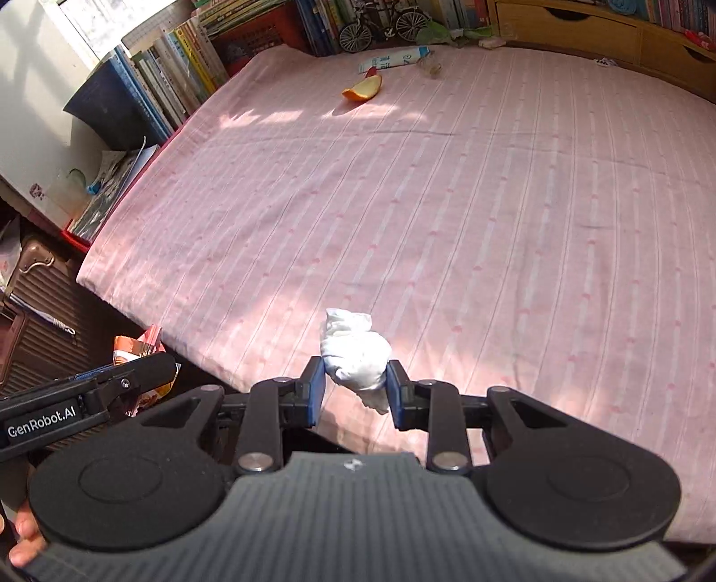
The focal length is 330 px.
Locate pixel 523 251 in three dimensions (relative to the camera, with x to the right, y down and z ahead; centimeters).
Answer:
(12.9, -2.6, 23.0)

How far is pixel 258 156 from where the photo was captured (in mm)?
412

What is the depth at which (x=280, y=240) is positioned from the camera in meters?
0.32

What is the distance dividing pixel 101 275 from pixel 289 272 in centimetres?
33.9

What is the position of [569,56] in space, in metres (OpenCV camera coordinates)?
(0.334, -0.357, 0.344)

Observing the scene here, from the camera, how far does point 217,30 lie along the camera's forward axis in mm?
539

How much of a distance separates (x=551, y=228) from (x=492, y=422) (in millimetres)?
208

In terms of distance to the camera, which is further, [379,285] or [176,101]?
[176,101]

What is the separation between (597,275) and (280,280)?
26.4 cm

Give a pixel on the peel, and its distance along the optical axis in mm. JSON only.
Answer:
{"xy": [363, 88], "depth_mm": 400}

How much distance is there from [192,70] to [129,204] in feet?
1.20

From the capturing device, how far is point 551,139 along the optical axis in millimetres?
272

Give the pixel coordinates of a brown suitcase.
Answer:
(53, 293)

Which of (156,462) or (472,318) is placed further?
(472,318)

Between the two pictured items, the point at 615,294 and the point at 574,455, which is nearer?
the point at 574,455

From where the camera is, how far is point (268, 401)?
83 millimetres

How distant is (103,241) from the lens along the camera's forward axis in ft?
1.32

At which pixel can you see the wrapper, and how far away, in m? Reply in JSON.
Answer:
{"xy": [430, 67], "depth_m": 0.399}

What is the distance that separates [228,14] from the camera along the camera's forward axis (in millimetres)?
502

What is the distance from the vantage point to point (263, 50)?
57.6 cm

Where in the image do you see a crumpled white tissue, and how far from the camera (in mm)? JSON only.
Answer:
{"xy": [355, 353], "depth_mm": 143}
